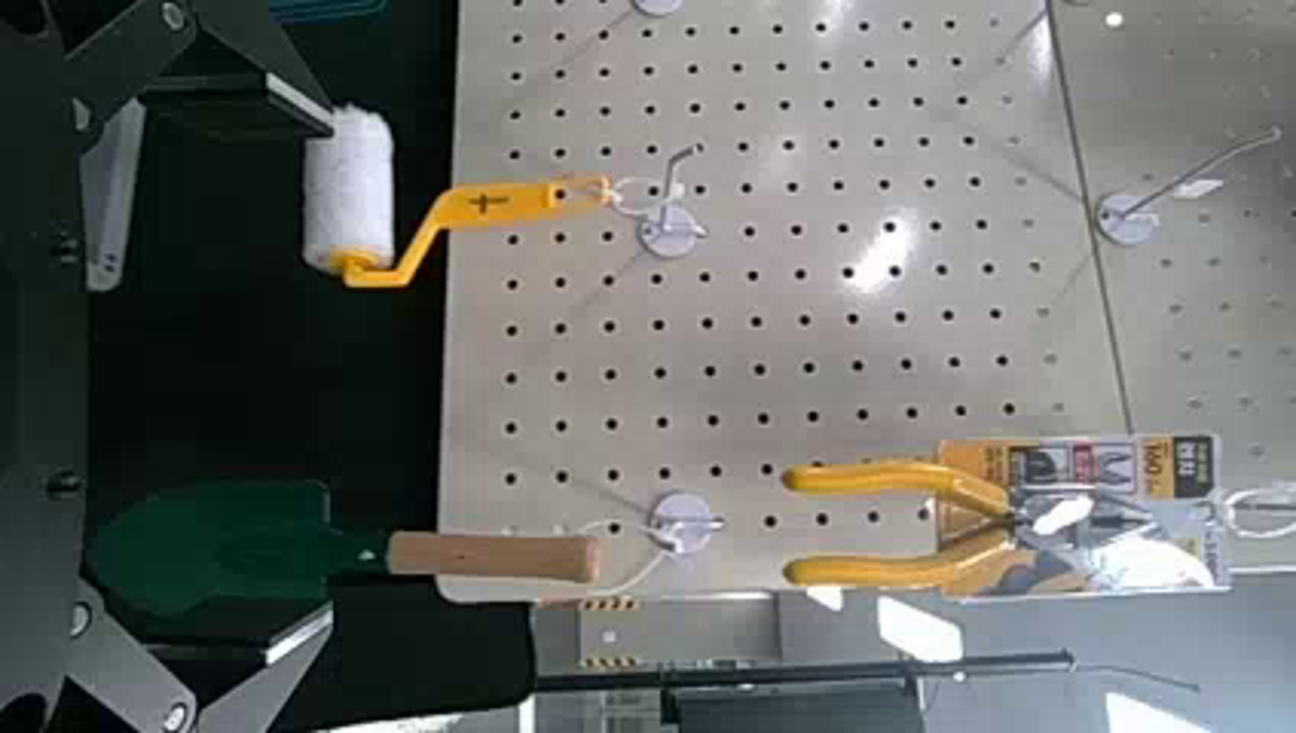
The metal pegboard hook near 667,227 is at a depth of 0.399m.
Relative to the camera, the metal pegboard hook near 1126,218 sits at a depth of 0.404m.
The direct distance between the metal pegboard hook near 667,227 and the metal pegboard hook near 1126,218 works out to 0.283m.
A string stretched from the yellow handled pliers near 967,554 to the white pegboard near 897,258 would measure 0.190m.
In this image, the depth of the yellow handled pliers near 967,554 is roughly 0.283m.
